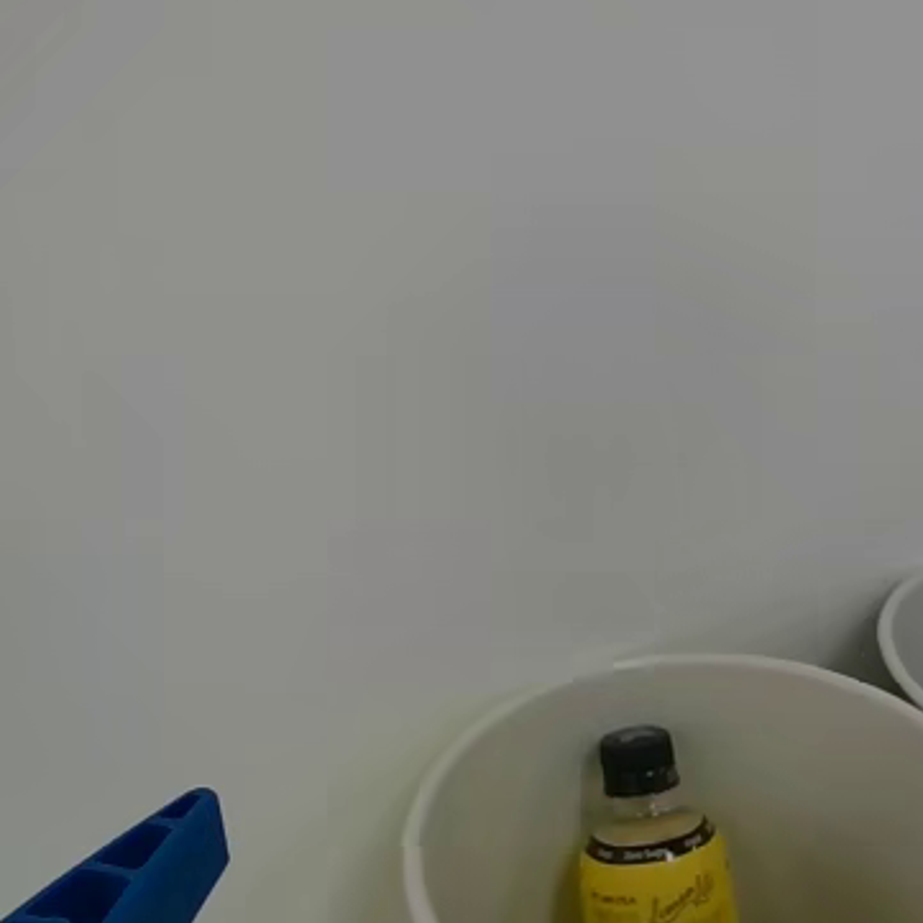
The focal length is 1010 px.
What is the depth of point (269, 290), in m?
0.314
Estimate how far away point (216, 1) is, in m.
0.286
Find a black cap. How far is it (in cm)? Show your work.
Position in the image: (640, 760)
Edge pixels: (601, 766), (674, 755)
Size in pixels = √((674 − 601)² + (766 − 755)²) = 74 px
Actual size ≈ 3.0 cm
Distance = focal length × actual size ÷ size in pixels = 1010 × 3.0 ÷ 74 = 40.9 cm
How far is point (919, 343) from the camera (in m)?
0.444
